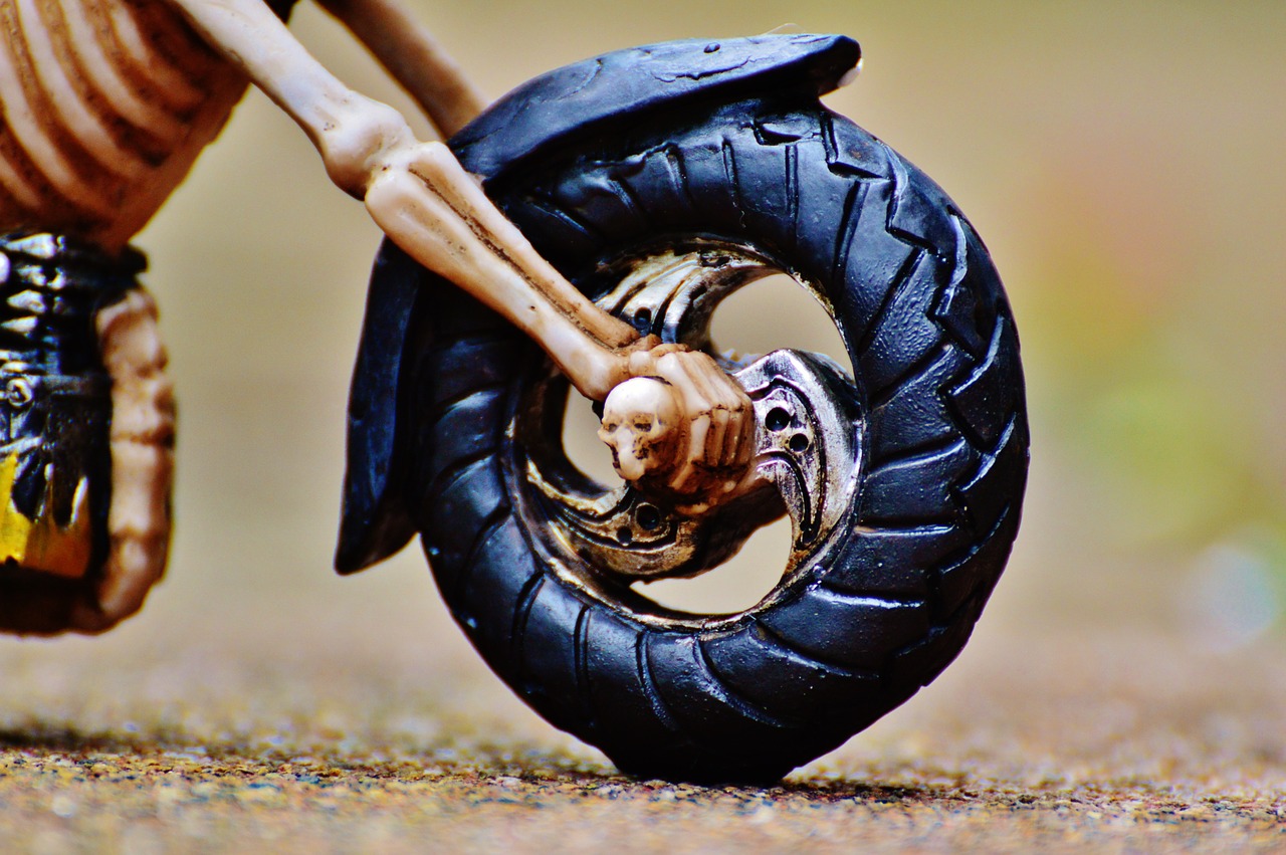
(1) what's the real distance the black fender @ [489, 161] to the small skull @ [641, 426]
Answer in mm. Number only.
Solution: 29
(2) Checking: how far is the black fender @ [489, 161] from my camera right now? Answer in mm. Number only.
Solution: 153
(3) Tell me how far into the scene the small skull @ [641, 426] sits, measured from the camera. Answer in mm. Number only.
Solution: 140
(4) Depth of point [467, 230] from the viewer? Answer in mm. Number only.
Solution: 148
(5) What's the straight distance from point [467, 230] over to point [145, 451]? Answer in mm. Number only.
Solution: 36
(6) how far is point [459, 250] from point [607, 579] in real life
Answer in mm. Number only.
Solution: 30
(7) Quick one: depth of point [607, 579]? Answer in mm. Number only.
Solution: 150
